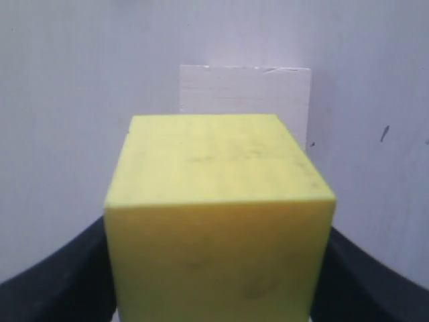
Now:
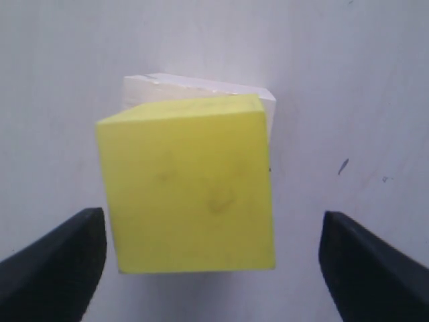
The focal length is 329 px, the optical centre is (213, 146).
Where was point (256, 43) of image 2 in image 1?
[289, 28]
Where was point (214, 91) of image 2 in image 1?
[256, 68]
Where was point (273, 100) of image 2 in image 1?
[309, 69]
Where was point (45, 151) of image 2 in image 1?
[114, 147]
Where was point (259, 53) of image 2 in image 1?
[292, 37]
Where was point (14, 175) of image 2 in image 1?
[90, 171]
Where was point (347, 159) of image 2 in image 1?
[388, 126]
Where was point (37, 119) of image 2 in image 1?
[105, 120]
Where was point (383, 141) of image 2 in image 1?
[422, 105]
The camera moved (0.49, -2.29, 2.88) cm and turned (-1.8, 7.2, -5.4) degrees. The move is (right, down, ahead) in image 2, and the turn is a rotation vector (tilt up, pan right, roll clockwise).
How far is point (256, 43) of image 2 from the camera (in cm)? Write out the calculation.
In image 1: (289, 28)
Lens distortion: small
Without the rotation = (289, 28) rotated by (1.8, -7.2, 5.4) degrees = (258, 25)
Shift in y = 25 - 43 = -18 px
Pixels from centre = 25 - 146 = -121 px
Depth = (focal length * move down - pixels from centre * move ahead) / shift = (329 * (-2.29) - (-121) * 2.88) / (-18) = (-753.41 - (-348.48)) / (-18) = -404.93 / (-18) = 22.5 cm
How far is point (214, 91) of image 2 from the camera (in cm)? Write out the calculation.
In image 1: (256, 68)
Lens distortion: small
Without the rotation = (256, 68) rotated by (1.8, -7.2, 5.4) degrees = (222, 60)
Shift in y = 60 - 91 = -31 px
Pixels from centre = 60 - 146 = -86 px
Depth = (focal length * move down - pixels from centre * move ahead) / shift = (329 * (-2.29) - (-86) * 2.88) / (-31) = (-753.41 - (-247.68)) / (-31) = -505.73 / (-31) = 16.3 cm
